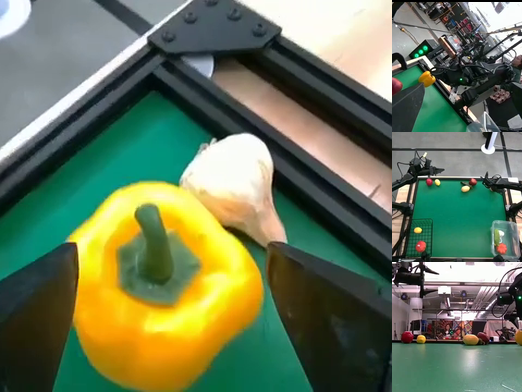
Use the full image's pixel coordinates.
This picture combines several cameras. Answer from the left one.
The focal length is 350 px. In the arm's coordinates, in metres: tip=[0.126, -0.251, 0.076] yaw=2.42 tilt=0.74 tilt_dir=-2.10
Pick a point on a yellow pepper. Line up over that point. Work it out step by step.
Yellow pepper: pixel (168, 285)
Where the gripper would land: (183, 265)
Gap right in the picture ~ -0.006 m
Gap up in the picture ~ -0.007 m
Picture right, in the arm's axes = (cos(yaw), sin(yaw)) = (cos(2.42), sin(2.42)) = (-0.751, 0.661)
Picture up, in the arm's axes = (-sin(yaw), cos(yaw)) = (-0.661, -0.751)
Move = gap right * picture right + gap up * picture up = -0.006 * (-0.751, 0.661) + (-0.007) * (-0.661, -0.751) = (0.009, 0.001) m
New position = tip + move = (0.126, -0.251) + (0.009, 0.001) = (0.135, -0.250) m
Length of the move = sqrt(0.009**2 + 0.001**2) = 0.009 m
Lined up before the move (within 0.02 m)? 0.009 < 0.02, so yes
